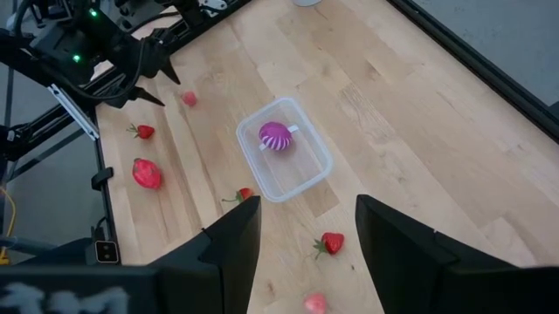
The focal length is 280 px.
Question: Which horizontal direction does the magenta ball take toward the small red strawberry at (x=144, y=131) in this image, right or left?
Answer: left

Question: So the gripper opens to 4 cm. Is the magenta ball too wide for it? True or false?
Answer: true

